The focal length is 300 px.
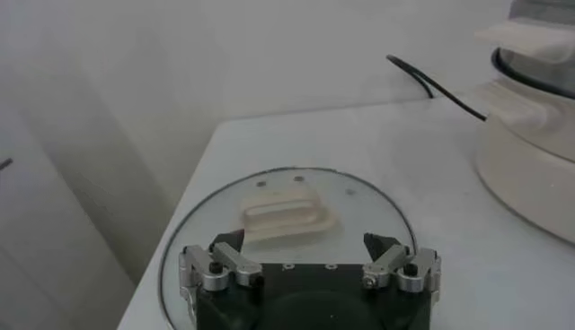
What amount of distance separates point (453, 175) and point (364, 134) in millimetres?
165

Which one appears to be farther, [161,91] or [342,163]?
[161,91]

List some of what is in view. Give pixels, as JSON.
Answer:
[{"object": "glass lid", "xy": [377, 208]}]

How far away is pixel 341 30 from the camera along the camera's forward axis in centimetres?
54.4

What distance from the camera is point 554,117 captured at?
25.6 cm

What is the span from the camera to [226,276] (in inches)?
5.85

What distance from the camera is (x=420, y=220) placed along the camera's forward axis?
0.34m

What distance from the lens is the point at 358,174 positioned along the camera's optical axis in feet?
1.41

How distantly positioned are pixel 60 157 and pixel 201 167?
0.46 meters

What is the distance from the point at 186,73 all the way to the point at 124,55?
12.0 centimetres

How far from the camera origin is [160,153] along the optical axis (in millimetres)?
696

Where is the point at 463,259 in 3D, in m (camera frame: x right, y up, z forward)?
(0.175, -0.094, 0.294)

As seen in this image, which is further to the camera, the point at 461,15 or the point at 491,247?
the point at 461,15

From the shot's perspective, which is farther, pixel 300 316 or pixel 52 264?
pixel 52 264

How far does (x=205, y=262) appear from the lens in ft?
0.52

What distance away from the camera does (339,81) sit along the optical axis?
59.7 centimetres

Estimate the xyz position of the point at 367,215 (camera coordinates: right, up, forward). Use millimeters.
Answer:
(94, -59, 355)

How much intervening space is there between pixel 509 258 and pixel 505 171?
97 millimetres
